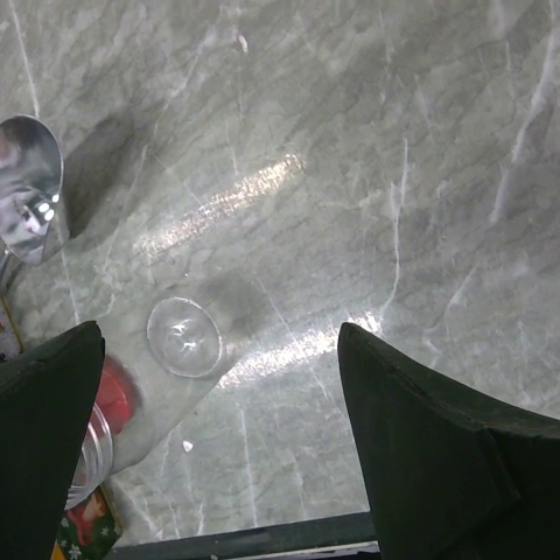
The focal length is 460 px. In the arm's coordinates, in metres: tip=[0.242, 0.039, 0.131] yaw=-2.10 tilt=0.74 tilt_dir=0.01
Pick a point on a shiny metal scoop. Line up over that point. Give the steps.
Shiny metal scoop: pixel (18, 140)
Spot straight below the gripper: (321, 259)
Offset right in the image ≈ -0.160 m
Offset up in the image ≈ 0.065 m
Image right, in the arm's axes = (cos(yaw), sin(yaw)) = (cos(-2.10), sin(-2.10)) = (-0.505, -0.863)
Image up, in the arm's axes = (-sin(yaw), cos(yaw)) = (0.863, -0.505)
Move = offset right * image right + offset up * image up = -0.160 * (-0.505, -0.863) + 0.065 * (0.863, -0.505) = (0.137, 0.105) m
Goal = tip + move = (0.242, 0.039) + (0.137, 0.105) = (0.379, 0.144) m
Distance to move = sqrt(0.137^2 + 0.105^2) = 0.173 m
Lined up before the move (within 0.02 m)? 0.173 >= 0.02, so no
